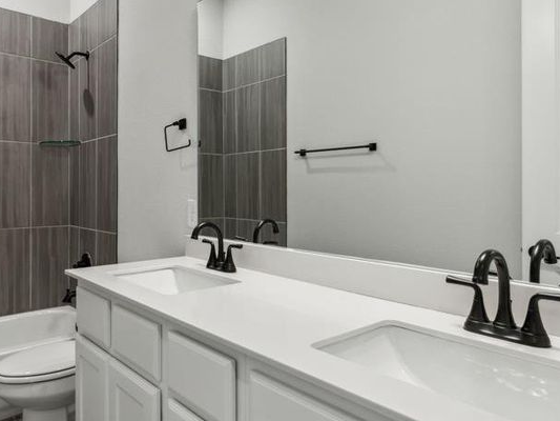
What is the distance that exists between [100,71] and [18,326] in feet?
5.62

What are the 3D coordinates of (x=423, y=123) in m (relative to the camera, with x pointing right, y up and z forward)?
(0.36, 0.23, 1.20)

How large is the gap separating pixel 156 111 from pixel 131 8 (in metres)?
0.64

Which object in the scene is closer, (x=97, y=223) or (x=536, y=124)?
(x=536, y=124)

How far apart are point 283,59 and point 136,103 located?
1070 millimetres

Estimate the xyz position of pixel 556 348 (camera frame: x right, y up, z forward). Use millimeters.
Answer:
(503, -254, 936)

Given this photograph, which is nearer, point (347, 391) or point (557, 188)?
point (347, 391)

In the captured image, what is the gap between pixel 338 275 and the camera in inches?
54.9

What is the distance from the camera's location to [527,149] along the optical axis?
1.05 m

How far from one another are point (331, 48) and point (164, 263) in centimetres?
104

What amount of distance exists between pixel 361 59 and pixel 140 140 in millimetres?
1352

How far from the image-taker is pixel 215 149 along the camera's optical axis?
1845 millimetres

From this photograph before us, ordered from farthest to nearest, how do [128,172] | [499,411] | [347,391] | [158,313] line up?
1. [128,172]
2. [158,313]
3. [499,411]
4. [347,391]

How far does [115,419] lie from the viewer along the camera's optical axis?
134cm

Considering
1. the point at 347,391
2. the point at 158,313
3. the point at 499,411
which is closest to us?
the point at 347,391

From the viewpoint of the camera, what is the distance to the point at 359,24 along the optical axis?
133 cm

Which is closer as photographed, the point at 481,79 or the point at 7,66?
the point at 481,79

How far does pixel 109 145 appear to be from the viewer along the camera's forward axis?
98.6 inches

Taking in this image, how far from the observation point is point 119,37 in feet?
7.81

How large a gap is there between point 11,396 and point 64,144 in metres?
1.69

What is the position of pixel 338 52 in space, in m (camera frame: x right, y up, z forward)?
(0.17, 0.49, 1.38)

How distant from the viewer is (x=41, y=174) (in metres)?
2.79

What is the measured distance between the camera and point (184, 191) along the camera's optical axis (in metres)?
1.99
